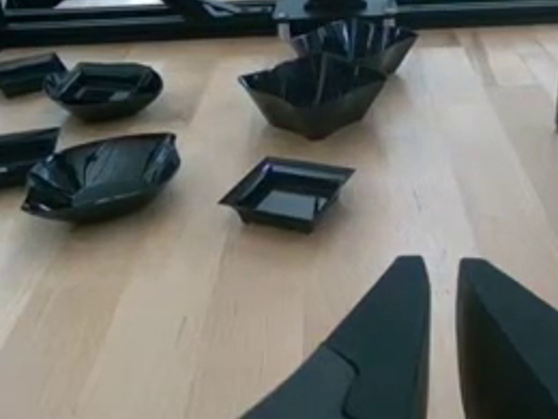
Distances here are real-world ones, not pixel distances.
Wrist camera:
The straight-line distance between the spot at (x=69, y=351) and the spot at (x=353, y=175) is 7.3 inches.
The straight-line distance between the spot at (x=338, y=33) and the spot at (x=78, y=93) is 8.7 inches.
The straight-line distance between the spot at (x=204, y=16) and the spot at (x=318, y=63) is 10.2 inches.
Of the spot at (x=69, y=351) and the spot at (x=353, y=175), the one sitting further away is the spot at (x=353, y=175).
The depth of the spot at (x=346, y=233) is 15.8 inches.
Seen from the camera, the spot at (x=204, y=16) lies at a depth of 29.0 inches.
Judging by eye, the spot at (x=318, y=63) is 20.4 inches from the camera.
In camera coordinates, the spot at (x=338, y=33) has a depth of 21.9 inches.
